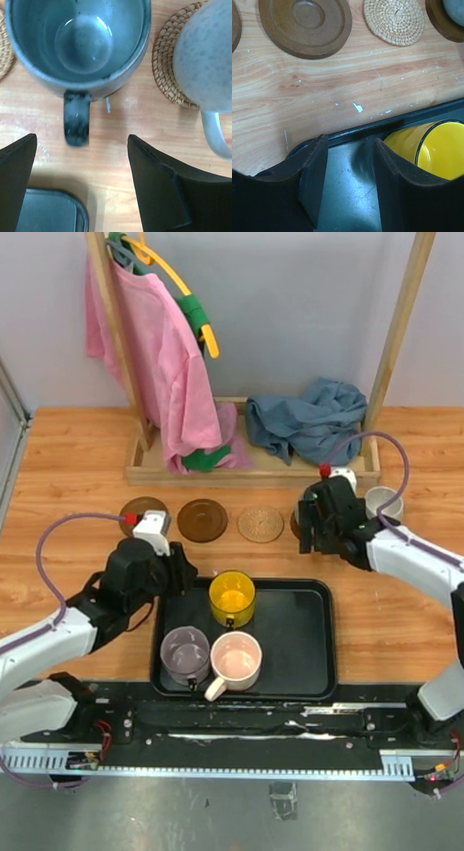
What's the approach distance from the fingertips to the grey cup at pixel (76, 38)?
About 9.6cm.
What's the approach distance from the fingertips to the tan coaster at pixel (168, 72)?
About 7.5cm.
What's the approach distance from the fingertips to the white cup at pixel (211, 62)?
About 2.1cm.
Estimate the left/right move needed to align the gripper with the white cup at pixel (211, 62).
Right: 8.5cm.
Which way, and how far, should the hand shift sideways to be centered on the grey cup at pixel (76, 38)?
Left: 0.6cm.
